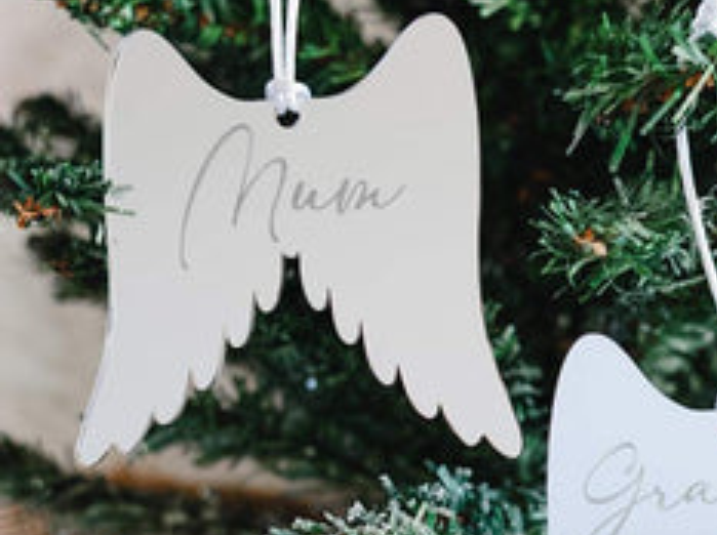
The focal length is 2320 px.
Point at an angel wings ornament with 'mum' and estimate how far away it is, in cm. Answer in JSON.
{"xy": [306, 210], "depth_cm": 44.8}
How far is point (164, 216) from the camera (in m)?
0.454
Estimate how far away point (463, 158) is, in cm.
44.3
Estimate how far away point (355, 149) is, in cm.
44.6
